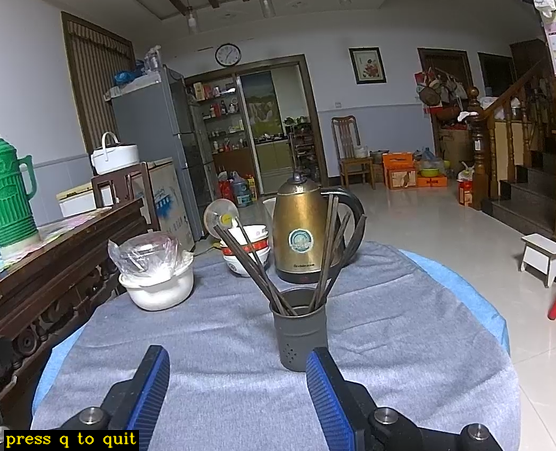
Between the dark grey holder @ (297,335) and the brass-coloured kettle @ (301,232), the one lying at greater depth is the brass-coloured kettle.
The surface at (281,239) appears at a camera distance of 713 millimetres.
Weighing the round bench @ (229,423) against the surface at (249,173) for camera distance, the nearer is the round bench @ (229,423).
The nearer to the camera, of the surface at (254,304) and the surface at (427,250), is the surface at (254,304).
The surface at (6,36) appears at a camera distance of 1365 millimetres.
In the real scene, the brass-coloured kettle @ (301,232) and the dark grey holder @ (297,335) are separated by 296 millimetres, point to point.
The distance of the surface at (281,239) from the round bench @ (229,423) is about 424 millimetres.
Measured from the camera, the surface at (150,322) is 632 millimetres away.
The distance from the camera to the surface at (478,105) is 2611 millimetres.
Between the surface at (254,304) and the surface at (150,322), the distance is 227 millimetres.
